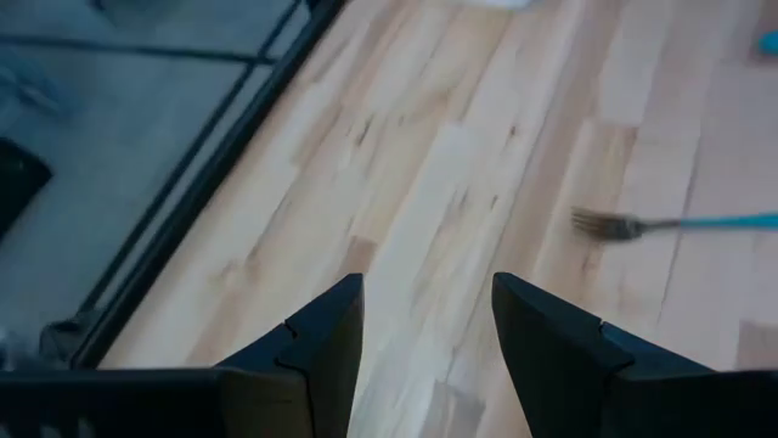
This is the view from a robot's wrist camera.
The approach-axis offset between the TCP and the fork at pixel (603, 225) is 196 mm.
The turquoise-blue handle at pixel (757, 220) lies ahead of the gripper tips, along the gripper axis, by 168 mm.
The lateral correction needed for the turquoise-blue handle at pixel (757, 220) is to the right.
The side of the gripper that the fork at pixel (603, 225) is on is the right.
